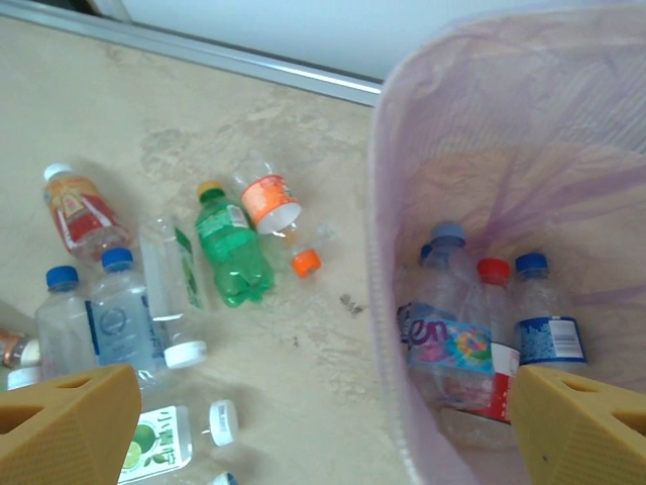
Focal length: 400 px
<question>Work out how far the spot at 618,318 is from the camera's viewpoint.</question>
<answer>34.2 cm.</answer>
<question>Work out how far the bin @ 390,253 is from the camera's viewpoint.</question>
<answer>16.1 cm.</answer>
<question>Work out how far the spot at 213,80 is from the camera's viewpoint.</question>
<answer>57.6 cm.</answer>
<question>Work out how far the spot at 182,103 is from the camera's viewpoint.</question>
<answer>56.3 cm.</answer>
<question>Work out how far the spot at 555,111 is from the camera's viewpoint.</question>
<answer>24.8 cm.</answer>
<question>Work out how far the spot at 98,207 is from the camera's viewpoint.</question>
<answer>44.8 cm.</answer>
